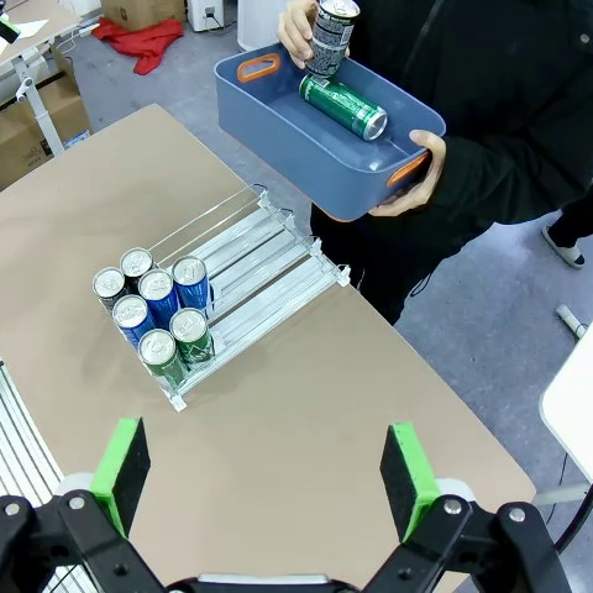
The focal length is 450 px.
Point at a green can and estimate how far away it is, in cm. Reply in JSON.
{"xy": [330, 98], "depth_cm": 58.4}
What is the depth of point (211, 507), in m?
0.629
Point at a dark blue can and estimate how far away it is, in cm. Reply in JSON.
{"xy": [155, 287], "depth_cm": 63.4}
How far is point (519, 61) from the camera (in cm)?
45.6
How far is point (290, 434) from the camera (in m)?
0.677
